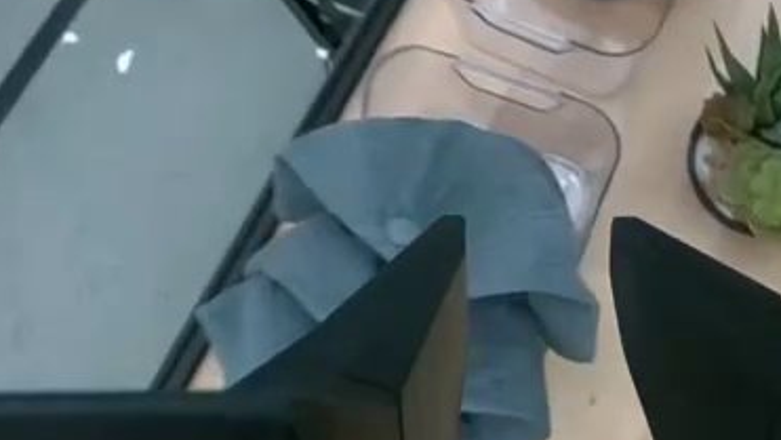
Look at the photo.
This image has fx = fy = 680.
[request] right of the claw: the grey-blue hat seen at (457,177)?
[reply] no
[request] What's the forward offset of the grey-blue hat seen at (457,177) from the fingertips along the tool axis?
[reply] 24.2 cm or so.
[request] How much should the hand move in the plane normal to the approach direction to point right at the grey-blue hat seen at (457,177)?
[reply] You'd move 1.6 cm left and 10.1 cm down.
